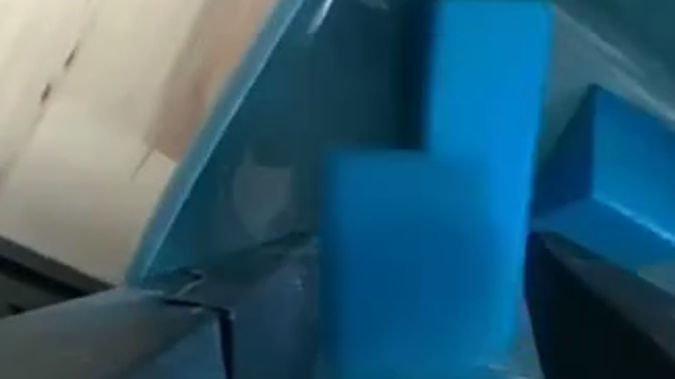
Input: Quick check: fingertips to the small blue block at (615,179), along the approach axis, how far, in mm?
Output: 32 mm forward.
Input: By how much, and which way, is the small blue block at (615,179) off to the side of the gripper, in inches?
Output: From here, 1.7 in to the right.
